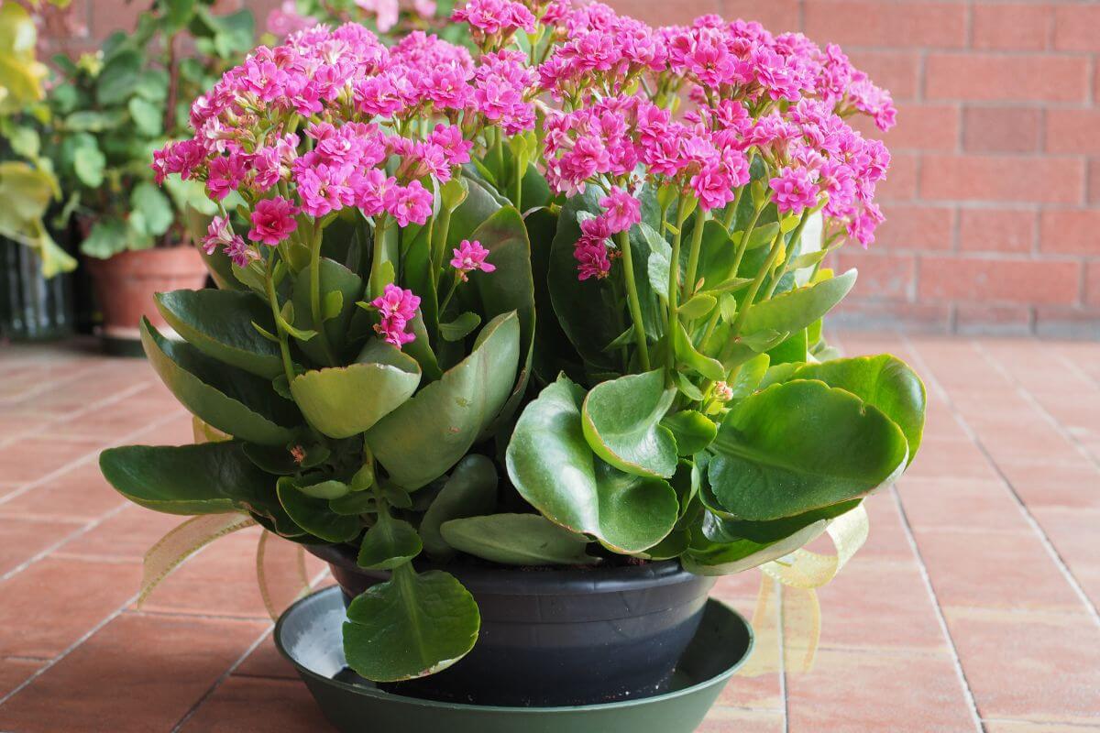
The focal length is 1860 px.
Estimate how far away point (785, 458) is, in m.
0.86
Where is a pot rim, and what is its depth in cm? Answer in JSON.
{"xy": [529, 577], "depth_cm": 85.9}
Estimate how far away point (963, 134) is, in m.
2.51
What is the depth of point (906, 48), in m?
2.50
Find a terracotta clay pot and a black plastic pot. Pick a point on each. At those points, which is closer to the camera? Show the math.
Terracotta clay pot: at (141, 286), depth: about 221.0 cm
Black plastic pot: at (559, 631), depth: about 87.8 cm
Comparison: 87.8 < 221.0
Closer to the camera: black plastic pot
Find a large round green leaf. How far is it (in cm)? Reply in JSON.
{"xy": [802, 451], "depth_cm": 85.3}
